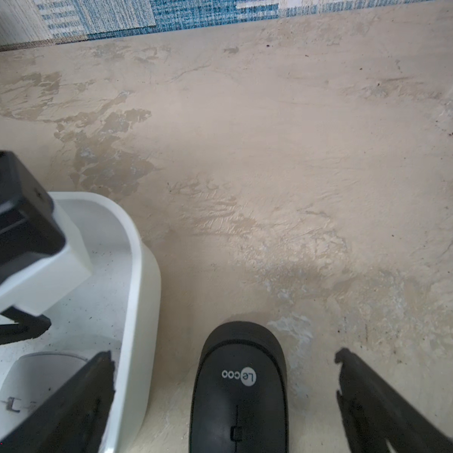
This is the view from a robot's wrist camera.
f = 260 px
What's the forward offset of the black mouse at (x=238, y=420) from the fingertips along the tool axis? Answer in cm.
About 2.0 cm.
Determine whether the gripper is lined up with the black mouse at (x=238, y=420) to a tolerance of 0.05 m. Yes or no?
No.
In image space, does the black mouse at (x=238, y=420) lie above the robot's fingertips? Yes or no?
No.
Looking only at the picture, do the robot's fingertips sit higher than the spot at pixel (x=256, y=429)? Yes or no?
Yes.
